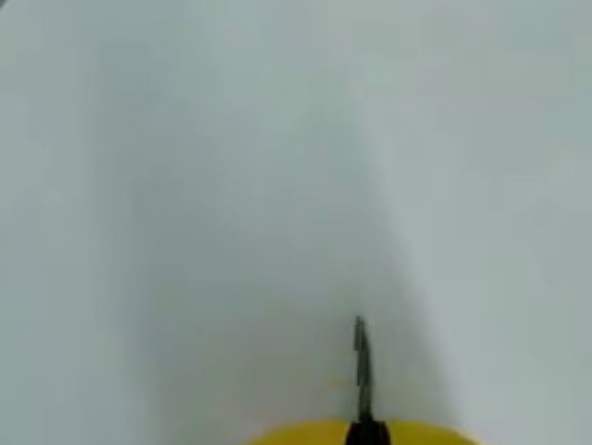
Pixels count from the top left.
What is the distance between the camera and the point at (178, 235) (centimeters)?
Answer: 13.7 centimeters
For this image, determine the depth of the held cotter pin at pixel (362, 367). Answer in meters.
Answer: 0.123 meters
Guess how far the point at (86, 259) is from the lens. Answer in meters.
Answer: 0.136 meters
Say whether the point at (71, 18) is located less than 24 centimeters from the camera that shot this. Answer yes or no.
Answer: yes
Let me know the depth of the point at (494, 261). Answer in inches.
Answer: 5.1 inches
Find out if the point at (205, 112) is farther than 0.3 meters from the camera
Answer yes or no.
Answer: no
